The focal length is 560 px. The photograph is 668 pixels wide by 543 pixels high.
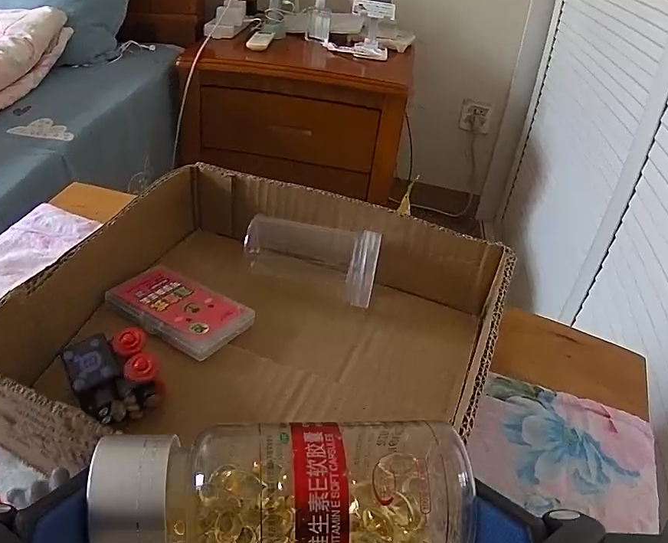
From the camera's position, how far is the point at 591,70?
95.9cm

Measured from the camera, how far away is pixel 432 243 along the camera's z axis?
398 millimetres

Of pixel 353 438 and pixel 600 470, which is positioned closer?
pixel 353 438

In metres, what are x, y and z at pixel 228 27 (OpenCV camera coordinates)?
(-0.225, -0.560, 1.203)

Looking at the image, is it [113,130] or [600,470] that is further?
[113,130]

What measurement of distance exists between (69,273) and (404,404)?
0.221 m

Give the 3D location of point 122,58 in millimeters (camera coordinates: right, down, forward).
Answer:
(-443, -476, 1123)

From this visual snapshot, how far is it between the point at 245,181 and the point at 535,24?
3.886ft

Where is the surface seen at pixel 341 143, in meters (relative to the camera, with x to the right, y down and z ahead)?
(0.018, -0.265, 1.165)

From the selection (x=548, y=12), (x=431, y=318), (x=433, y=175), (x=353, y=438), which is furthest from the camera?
(x=433, y=175)

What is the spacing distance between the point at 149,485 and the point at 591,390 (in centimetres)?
36.2

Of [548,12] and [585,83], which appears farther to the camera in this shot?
[548,12]

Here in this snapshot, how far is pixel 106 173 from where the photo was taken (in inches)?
36.71

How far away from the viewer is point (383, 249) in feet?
1.354

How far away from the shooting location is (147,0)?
1.204 meters

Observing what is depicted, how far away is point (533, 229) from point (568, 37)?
451mm

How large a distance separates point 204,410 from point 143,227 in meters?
0.151

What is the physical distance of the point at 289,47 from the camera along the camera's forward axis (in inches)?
46.99

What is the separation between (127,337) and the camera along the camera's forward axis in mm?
308

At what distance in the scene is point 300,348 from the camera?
0.363m

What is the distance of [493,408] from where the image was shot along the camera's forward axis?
0.356 m

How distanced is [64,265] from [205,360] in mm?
106

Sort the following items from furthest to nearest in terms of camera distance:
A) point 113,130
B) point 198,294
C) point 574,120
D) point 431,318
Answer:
1. point 574,120
2. point 113,130
3. point 431,318
4. point 198,294
